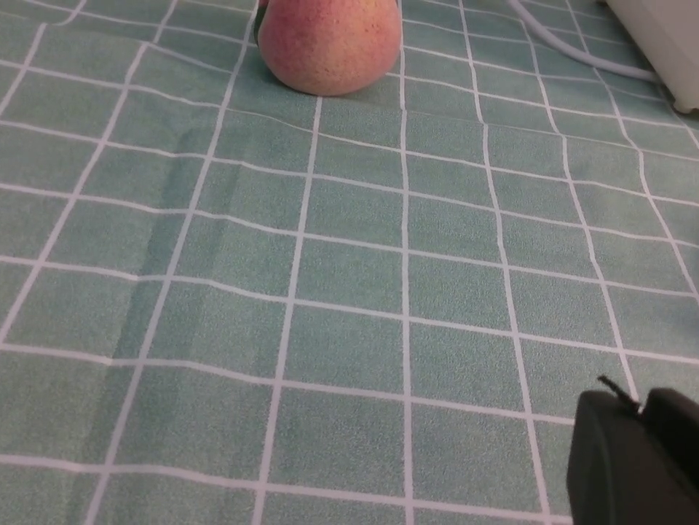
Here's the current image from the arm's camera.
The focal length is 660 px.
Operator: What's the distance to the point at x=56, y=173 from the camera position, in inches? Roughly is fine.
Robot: about 11 in
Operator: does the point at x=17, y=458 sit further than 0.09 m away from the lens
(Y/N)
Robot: Y
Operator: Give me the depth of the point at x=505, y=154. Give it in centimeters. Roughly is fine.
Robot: about 38 cm
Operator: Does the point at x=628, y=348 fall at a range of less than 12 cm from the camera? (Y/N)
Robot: N
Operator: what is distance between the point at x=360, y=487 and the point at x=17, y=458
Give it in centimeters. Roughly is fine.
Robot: about 10 cm
